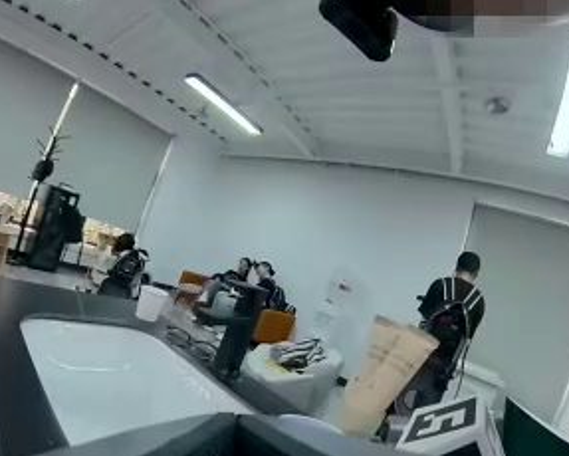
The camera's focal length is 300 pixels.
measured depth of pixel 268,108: 3487 millimetres
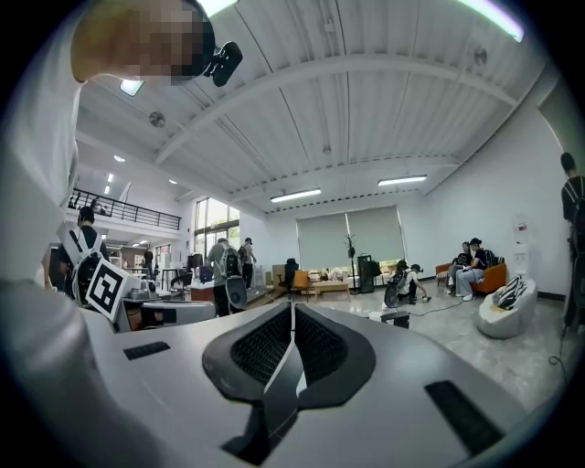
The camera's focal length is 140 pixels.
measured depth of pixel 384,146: 1927 millimetres
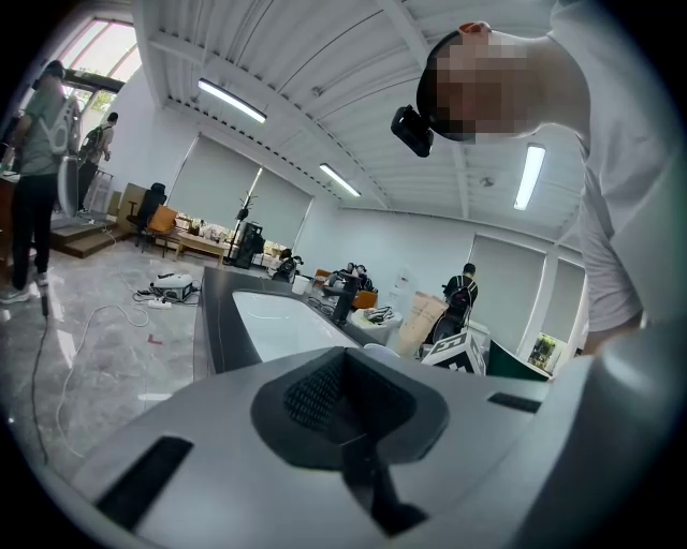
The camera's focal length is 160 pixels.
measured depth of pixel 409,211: 3648 millimetres
